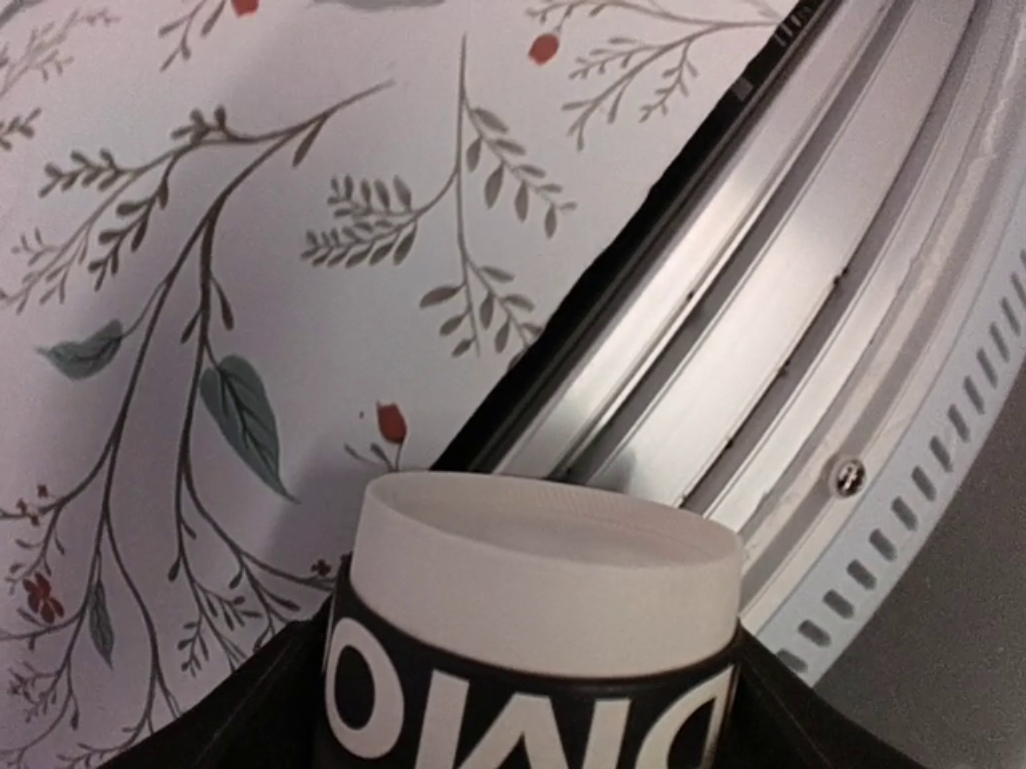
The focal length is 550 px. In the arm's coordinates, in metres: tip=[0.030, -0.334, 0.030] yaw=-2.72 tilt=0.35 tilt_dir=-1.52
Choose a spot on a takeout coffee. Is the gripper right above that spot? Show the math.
Takeout coffee: at (525, 624)
Going straight down, the gripper lands at: (496, 589)
Gap right in the picture ≈ -0.002 m
Gap up in the picture ≈ 0.027 m, after correcting for the viewing angle (in raw pixels, the point is below the landing spot)
Picture right, in the arm's axes = (cos(yaw), sin(yaw)) = (cos(-2.72), sin(-2.72)) = (-0.912, -0.409)
Picture up, in the arm's axes = (-sin(yaw), cos(yaw)) = (0.409, -0.912)
Move = gap right * picture right + gap up * picture up = -0.002 * (-0.912, -0.409) + 0.027 * (0.409, -0.912) = (0.013, -0.024) m
Target = tip + move = (0.030, -0.334) + (0.013, -0.024) = (0.043, -0.358) m
Length of the move = sqrt(0.013^2 + (-0.024)^2) = 0.027 m
Lined up (within 0.02 m)? 0.027 >= 0.02, so no
